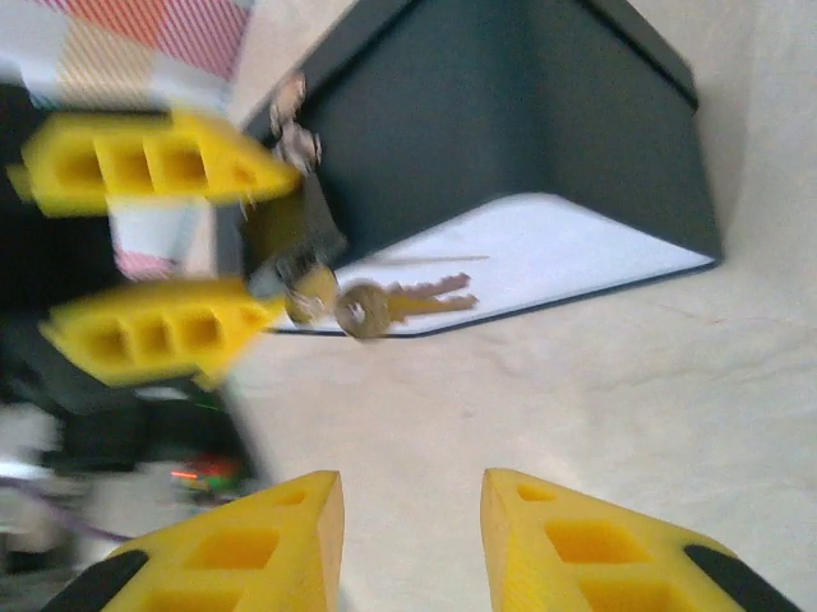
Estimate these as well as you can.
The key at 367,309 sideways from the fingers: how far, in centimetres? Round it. Seen from the wrist camera, the key at 367,309 is offset from the fingertips by 1 cm to the left.
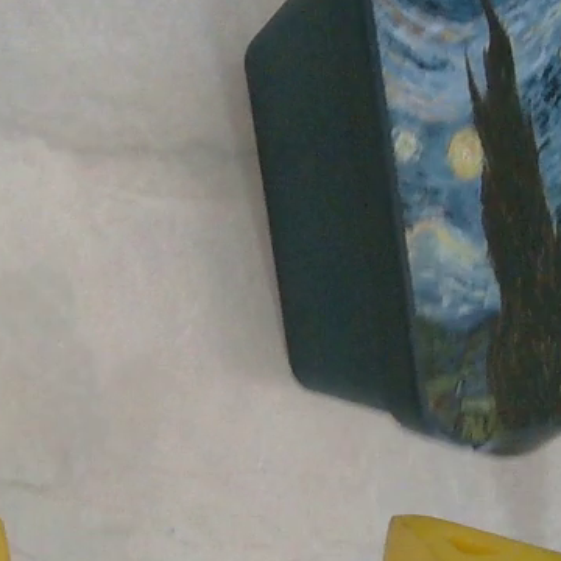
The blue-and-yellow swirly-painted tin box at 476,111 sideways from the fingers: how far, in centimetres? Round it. Seen from the wrist camera, the blue-and-yellow swirly-painted tin box at 476,111 is offset from the fingertips by 6 cm to the right.
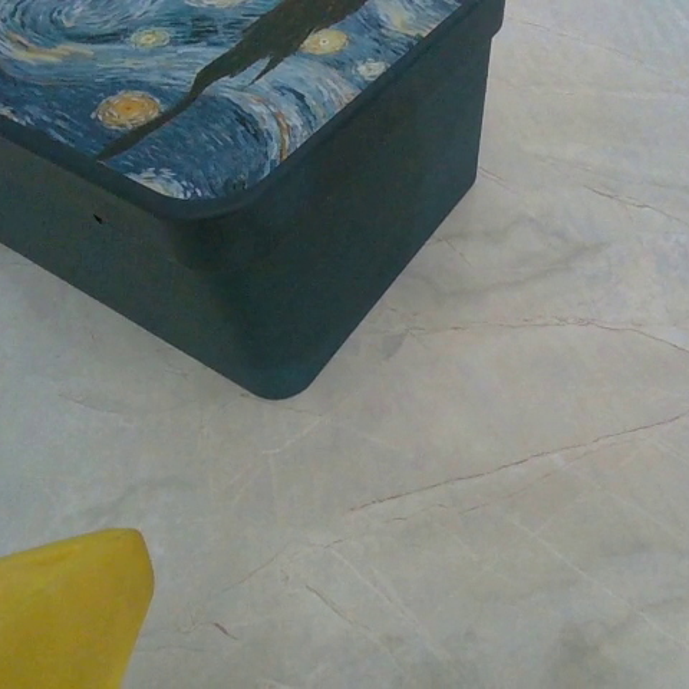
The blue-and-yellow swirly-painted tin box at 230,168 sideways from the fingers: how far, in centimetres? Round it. Seen from the wrist camera, the blue-and-yellow swirly-painted tin box at 230,168 is offset from the fingertips by 4 cm to the left.
